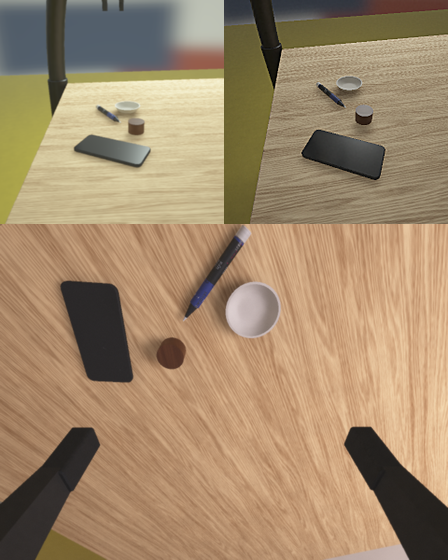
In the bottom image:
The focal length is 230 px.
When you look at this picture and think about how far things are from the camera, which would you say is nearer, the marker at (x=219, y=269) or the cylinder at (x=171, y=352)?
The marker
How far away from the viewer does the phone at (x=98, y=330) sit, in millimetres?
Roughly 354 mm
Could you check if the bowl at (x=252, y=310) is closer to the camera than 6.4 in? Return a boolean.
False
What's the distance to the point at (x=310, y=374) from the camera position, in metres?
Roughly 0.415 m
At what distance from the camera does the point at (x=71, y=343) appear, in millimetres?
Roughly 374 mm
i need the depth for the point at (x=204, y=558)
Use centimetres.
Roughly 83.4 cm
